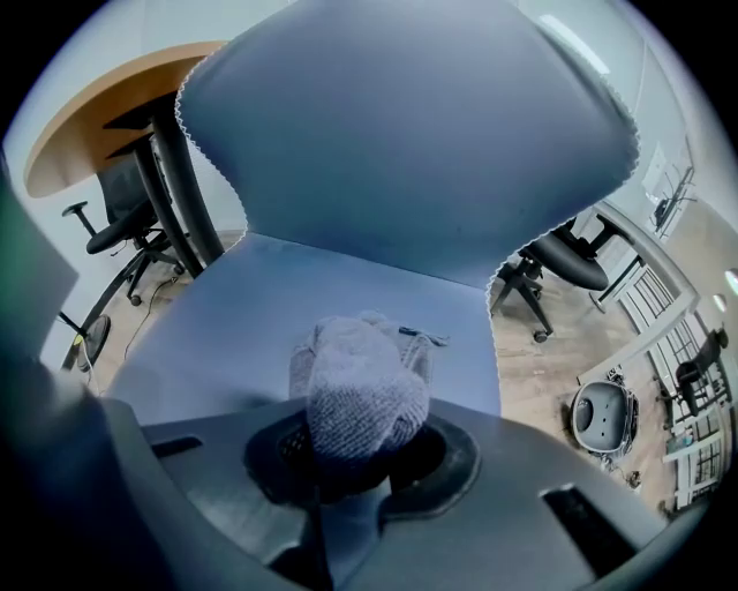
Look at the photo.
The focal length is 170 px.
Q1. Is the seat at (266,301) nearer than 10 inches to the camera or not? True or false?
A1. True.

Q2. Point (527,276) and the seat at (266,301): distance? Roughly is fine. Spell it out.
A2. Forty inches.

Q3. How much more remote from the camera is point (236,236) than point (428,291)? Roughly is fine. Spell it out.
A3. Thirty-two inches.

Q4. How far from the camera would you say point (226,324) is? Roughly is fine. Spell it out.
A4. Six inches.

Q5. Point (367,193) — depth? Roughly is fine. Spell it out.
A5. Six inches.

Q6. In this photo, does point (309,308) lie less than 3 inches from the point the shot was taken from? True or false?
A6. False.

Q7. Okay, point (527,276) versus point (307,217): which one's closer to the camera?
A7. Point (307,217).

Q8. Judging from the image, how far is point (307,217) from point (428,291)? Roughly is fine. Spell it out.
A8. Six inches.

